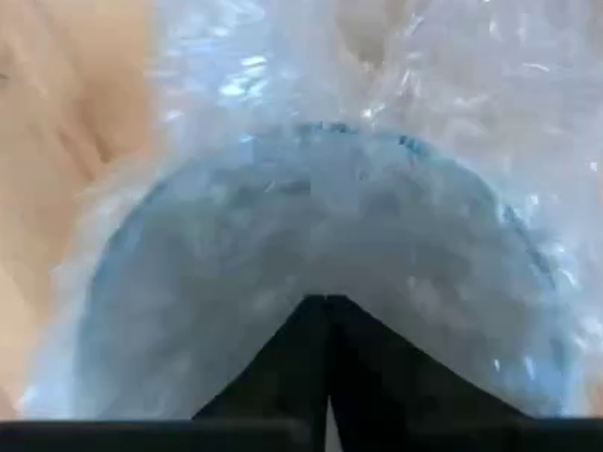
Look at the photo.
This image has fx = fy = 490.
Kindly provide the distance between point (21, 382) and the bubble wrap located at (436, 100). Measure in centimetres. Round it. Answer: The distance is about 20 centimetres.
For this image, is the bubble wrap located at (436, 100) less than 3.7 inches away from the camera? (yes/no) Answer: No
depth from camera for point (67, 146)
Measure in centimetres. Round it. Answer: Estimated at 18 centimetres.
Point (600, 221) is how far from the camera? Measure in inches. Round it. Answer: Depth: 7 inches.
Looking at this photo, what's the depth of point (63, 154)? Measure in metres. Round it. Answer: It's about 0.18 metres away.
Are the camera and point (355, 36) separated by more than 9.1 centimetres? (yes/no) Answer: Yes
